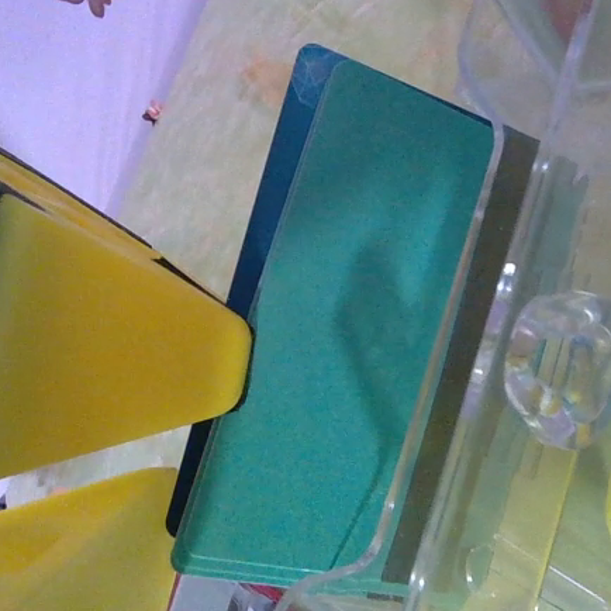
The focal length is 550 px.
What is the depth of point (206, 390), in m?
0.084
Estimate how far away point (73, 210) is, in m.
0.095
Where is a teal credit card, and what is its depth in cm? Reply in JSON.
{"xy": [296, 470], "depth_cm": 9.4}
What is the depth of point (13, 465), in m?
0.064
